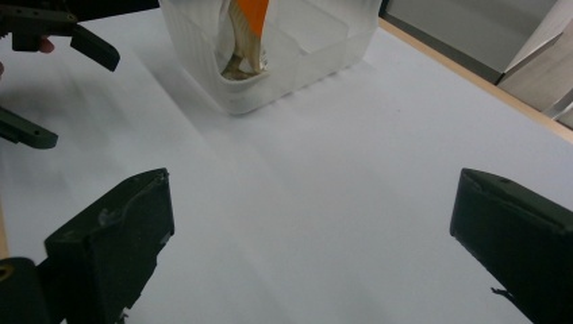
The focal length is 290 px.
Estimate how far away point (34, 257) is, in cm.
21.1
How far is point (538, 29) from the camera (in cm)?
130.9
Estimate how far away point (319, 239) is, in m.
0.24
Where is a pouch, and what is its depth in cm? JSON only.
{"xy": [249, 26], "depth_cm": 23.9}
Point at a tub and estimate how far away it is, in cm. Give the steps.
Pixel: (284, 46)
Endpoints: (179, 57), (362, 57)
Size in the image = 362 - 179 = 183 px
Actual size ≈ 22.6 cm
Depth = focal length · actual size / size in the image = 290 · 22.6 / 183 = 35.8 cm
